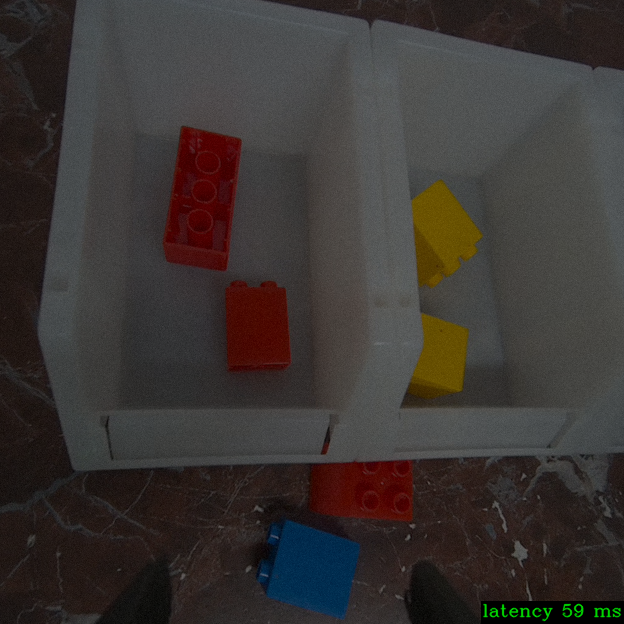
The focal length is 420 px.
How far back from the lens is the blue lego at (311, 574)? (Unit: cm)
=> Around 19.1 cm.
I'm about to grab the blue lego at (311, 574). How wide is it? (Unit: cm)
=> Around 4.2 cm.
